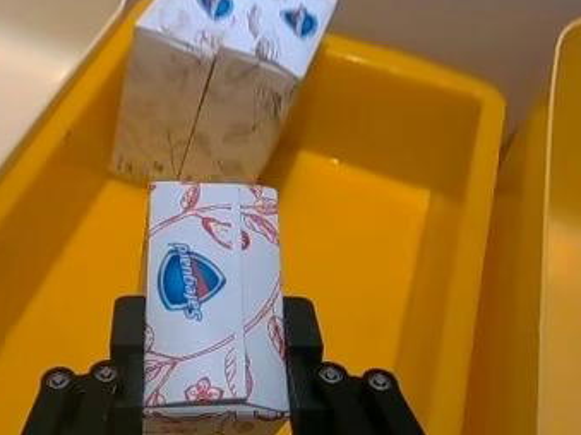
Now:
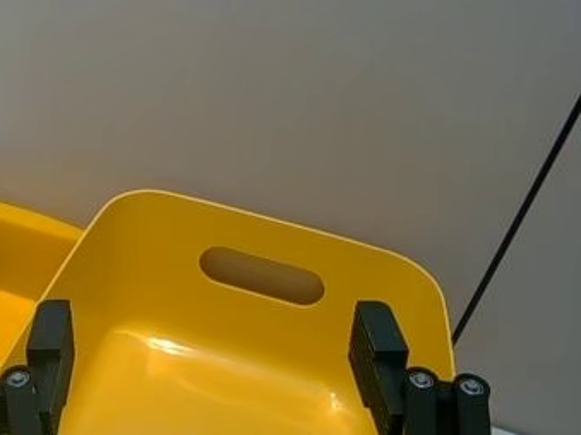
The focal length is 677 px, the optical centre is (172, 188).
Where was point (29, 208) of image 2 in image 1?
[376, 43]
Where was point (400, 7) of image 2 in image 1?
out of view
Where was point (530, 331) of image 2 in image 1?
out of view
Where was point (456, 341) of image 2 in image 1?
out of view
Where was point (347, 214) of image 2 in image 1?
out of view
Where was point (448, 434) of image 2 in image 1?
on the gripper
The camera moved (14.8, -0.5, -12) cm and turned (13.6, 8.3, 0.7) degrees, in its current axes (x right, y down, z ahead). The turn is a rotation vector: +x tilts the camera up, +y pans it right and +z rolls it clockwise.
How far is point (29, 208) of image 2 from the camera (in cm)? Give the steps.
Same point in image 1: (376, 43)
Lens distortion: small
Corrected for the turn = (376, 43) rotated by (-13.6, -8.3, -0.7) degrees = (268, 206)
Disparity in x = 268 - 29 = 239 px
Pixels from centre = 268 - 172 = 96 px
Depth = (focal length * move right - pixels from centre * move ahead) / disparity = (677 * 14.8 - 96 * (-12)) / 239 = (10019.6 - (-1152)) / 239 = 11171.6 / 239 = 46.7 cm
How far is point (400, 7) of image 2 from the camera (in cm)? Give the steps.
Same point in image 1: out of view, so can't triangulate
Depth by eye ≈ 32.7 cm
